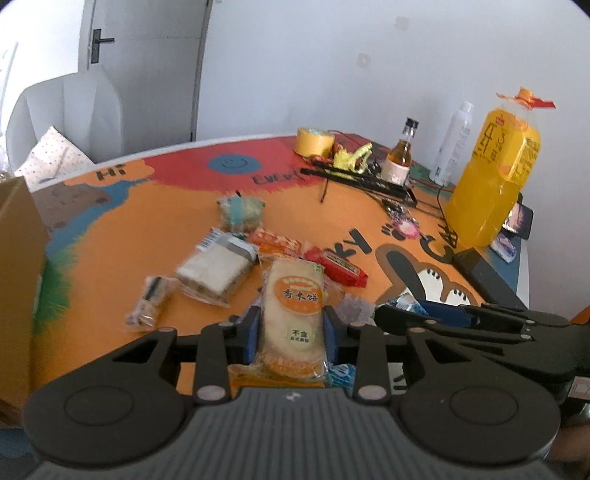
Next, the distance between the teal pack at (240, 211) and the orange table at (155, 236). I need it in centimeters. 10.5 cm
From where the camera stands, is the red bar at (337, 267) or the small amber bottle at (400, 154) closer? the red bar
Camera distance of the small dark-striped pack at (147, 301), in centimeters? 19.5 cm
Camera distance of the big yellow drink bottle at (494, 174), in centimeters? 34.0 cm
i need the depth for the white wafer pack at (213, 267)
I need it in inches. 9.3 in
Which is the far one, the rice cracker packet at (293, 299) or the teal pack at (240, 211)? the teal pack
